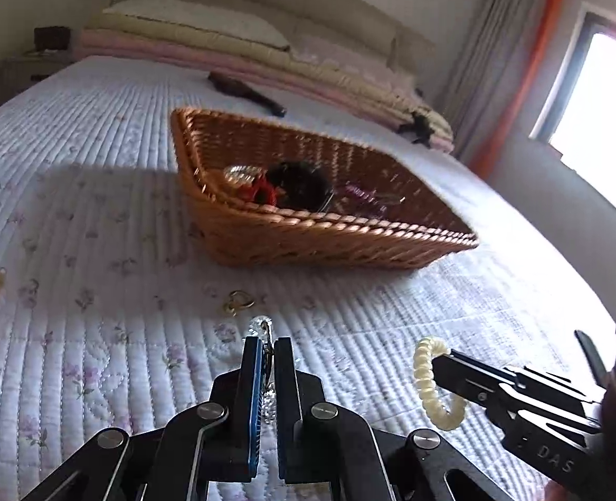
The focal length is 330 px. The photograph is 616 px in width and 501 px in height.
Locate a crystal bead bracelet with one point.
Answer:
[262,325]

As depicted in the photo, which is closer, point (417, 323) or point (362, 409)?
point (362, 409)

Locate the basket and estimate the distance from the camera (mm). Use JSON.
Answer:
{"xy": [329, 242], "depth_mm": 216}

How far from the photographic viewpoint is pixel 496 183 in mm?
1915

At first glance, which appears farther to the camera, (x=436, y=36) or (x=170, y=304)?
(x=436, y=36)

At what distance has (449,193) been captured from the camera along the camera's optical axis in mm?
745

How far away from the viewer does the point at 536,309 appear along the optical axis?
0.416 m

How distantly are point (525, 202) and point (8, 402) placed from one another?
2.294 m

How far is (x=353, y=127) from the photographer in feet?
3.103

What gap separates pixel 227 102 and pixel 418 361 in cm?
64.0

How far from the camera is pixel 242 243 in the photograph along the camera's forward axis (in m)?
0.197

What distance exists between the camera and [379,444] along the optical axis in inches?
2.63

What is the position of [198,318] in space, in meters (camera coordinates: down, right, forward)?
(0.039, -0.062, 0.176)

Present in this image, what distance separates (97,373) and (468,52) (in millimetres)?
2737

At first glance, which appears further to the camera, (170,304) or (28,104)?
(28,104)

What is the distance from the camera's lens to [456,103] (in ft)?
6.843

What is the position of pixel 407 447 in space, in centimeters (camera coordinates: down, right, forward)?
(4.5, 2.5, 6.4)

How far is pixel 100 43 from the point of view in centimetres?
73.3

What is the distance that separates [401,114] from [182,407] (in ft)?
4.921
